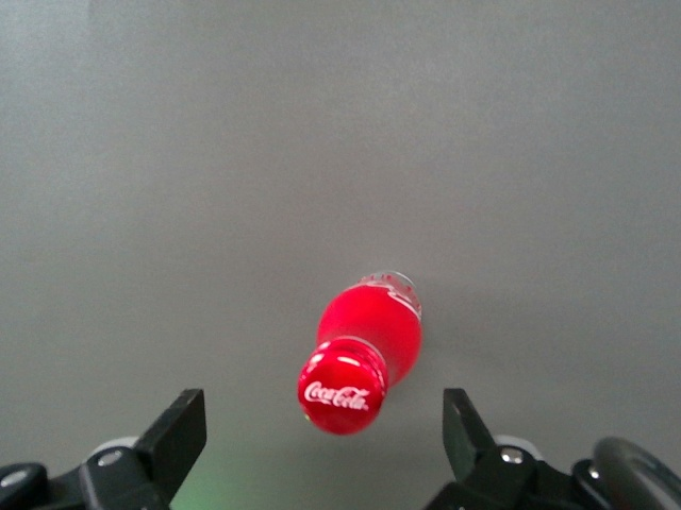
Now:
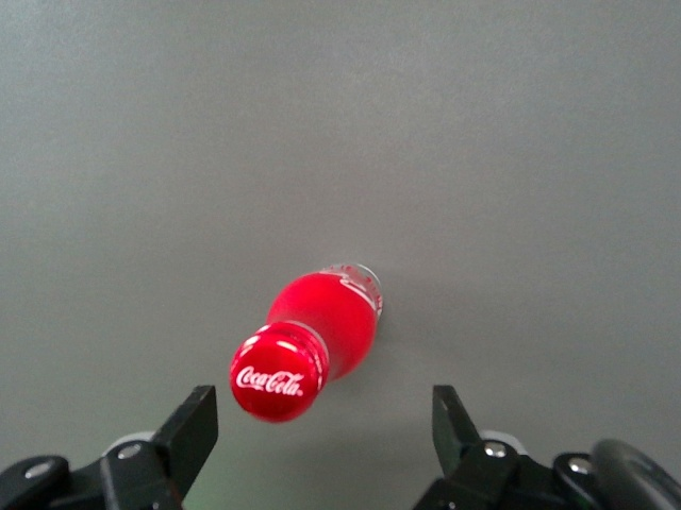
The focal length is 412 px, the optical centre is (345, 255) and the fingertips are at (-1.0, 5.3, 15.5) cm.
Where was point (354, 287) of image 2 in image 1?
[401, 299]
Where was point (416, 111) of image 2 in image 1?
[453, 120]
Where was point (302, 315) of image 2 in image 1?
[358, 329]
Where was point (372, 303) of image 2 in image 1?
[417, 314]
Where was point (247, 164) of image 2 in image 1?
[286, 174]
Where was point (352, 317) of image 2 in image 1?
[403, 329]
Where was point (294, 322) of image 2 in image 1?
[353, 337]
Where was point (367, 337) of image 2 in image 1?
[415, 348]
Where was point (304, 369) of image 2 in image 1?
[369, 384]
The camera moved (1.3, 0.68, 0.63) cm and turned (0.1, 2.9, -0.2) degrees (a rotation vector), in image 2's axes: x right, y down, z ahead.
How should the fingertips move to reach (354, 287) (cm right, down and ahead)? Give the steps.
Same point in image 1: (401, 299)
Lens distortion: small
Corrected for the turn = (401, 299) rotated by (-0.1, -2.9, 0.2) degrees = (380, 300)
Shift in x = 380 - 354 = 26 px
Pixels from centre = 380 - 345 = 35 px
Depth = (focal length × move right - pixels from centre × move ahead) / shift = (412 × 1.3 - 35 × 0.63) / 26 = (535.6 - 22.05) / 26 = 513.55 / 26 = 19.8 cm
Right of the camera = (x - centre x) × depth / focal length = (354 - 345) × 19.8 / 412 = 0.4 cm
Down from the camera = (y - centre y) × depth / focal length = (287 - 255) × 19.8 / 412 = 1.5 cm
From the fingertips = (right, down, depth) - fingertips = (0.4, 1.5, 19.8) - (-1.0, 5.3, 15.5) = (1.4, -3.8, 4.3) cm
Between the fingers? no
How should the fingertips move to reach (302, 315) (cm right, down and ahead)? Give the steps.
Same point in image 1: (358, 329)
Lens distortion: small
Corrected for the turn = (358, 329) rotated by (-0.1, -2.9, 0.2) degrees = (337, 330)
Shift in x = 337 - 302 = 35 px
Pixels from centre = 337 - 345 = -8 px
Depth = (focal length × move right - pixels from centre × move ahead) / shift = (412 × 1.3 - (-8) × 0.63) / 35 = (535.6 - (-5.04)) / 35 = 540.64 / 35 = 15.4 cm
Right of the camera = (x - centre x) × depth / focal length = (302 - 345) × 15.4 / 412 = -1.6 cm
Down from the camera = (y - centre y) × depth / focal length = (315 - 255) × 15.4 / 412 = 2.2 cm
From the fingertips = (right, down, depth) - fingertips = (-1.6, 2.2, 15.4) - (-1.0, 5.3, 15.5) = (-0.6, -3.1, -0.1) cm
Between the fingers? no
